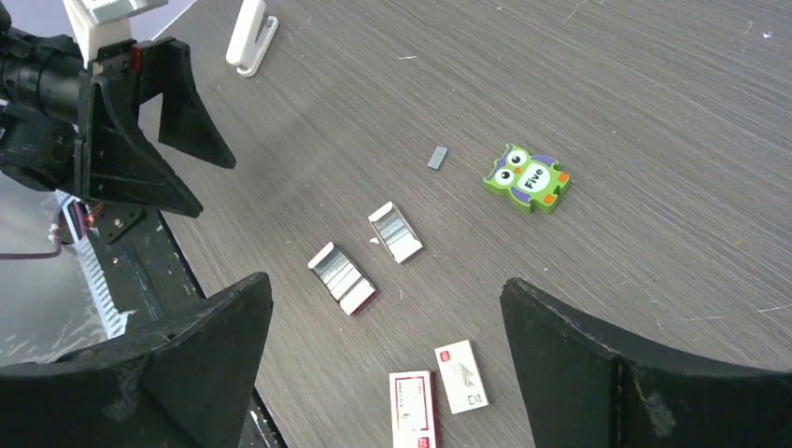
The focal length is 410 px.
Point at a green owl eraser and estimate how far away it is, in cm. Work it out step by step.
Pixel: (526, 177)
Edges: (498, 159), (558, 197)
Size in pixels = sqrt((558 - 498)^2 + (197 - 159)^2) = 71 px
Actual size: about 6.7 cm
Depth = focal length * actual size / size in pixels = 410 * 6.7 / 71 = 38.7 cm
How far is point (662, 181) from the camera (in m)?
0.360
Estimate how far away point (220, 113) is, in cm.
56.2
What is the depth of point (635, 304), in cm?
33.4
